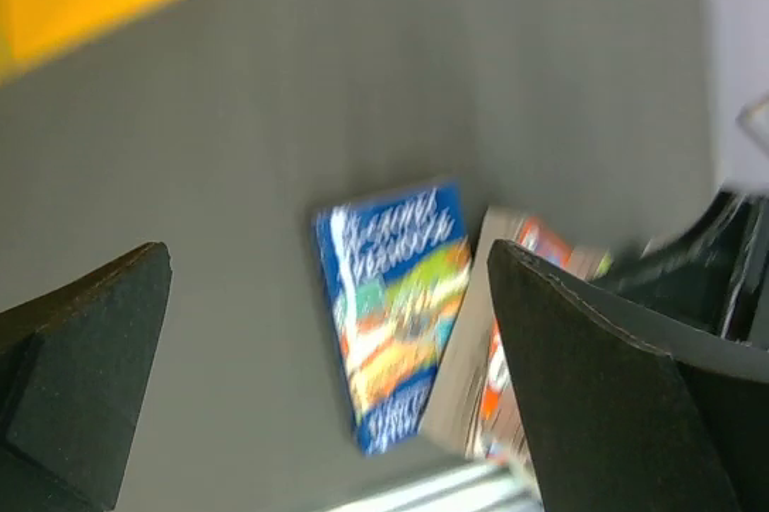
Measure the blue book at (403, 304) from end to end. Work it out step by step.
Real span ≈ 18.2 cm
Endpoints: (382, 195), (424, 406)
Span in the image = √((424 - 382)² + (406 - 195)²) = 215 px
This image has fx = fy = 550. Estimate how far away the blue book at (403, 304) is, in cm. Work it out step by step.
Distance from the camera = focal length · real span / span in the image = 550 · 18.2 / 215 = 46.6 cm
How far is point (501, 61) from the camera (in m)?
0.536
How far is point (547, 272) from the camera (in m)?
0.116
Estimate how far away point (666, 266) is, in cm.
30.3
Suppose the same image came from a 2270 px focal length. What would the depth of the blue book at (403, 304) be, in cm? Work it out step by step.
Distance from the camera = focal length · real span / span in the image = 2270 · 18.2 / 215 = 192.2 cm
